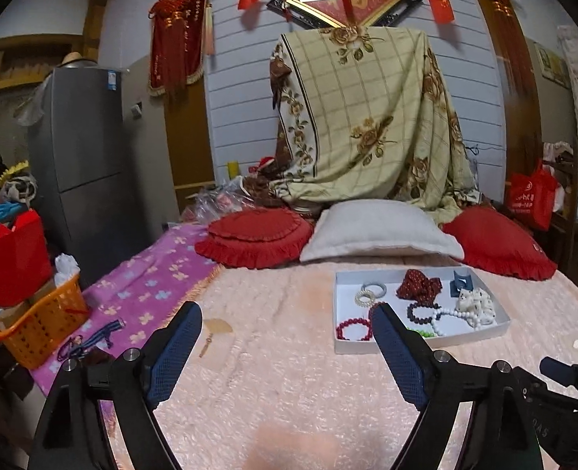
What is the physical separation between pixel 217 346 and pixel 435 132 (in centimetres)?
118.9

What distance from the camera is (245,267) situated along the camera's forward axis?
0.637 m

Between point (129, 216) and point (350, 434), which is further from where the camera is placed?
point (129, 216)

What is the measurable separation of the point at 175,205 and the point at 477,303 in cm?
170.8

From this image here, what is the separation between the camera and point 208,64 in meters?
1.169

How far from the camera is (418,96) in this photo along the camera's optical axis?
848mm

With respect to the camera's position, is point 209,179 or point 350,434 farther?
point 209,179

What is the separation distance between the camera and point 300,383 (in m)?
0.295

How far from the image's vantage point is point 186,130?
4.372 feet

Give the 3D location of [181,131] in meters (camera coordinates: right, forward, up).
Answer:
(-0.683, 1.341, 0.666)

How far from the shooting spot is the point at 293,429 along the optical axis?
22.6 cm

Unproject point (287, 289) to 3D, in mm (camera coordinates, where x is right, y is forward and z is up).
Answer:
(-3, 526, -120)

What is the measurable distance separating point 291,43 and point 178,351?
1.303 m

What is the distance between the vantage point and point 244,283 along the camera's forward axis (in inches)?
22.14

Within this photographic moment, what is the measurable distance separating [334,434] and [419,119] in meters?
1.166

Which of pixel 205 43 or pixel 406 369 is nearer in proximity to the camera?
pixel 406 369

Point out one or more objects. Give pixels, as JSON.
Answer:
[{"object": "orange basket", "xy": [41, 326]}, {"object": "grey refrigerator", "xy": [81, 156]}]

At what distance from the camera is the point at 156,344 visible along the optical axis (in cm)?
7.2
